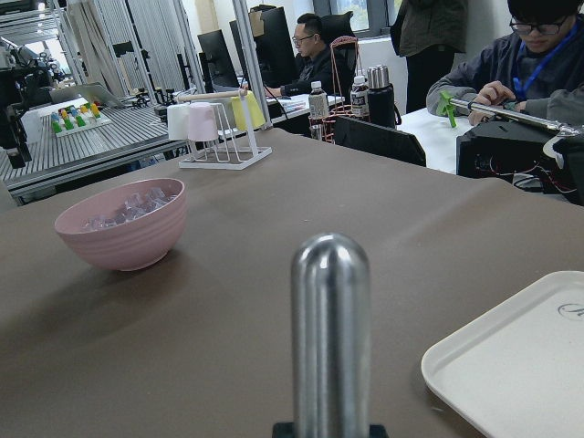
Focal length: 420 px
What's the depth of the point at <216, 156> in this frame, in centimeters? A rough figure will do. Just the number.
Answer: 109
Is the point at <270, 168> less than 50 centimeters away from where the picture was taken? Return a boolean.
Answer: False
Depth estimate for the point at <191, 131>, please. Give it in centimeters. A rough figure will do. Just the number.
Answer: 104
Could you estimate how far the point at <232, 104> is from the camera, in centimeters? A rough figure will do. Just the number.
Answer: 104
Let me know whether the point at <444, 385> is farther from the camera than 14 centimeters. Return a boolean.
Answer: True
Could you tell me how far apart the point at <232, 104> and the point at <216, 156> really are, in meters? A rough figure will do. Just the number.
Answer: 0.14
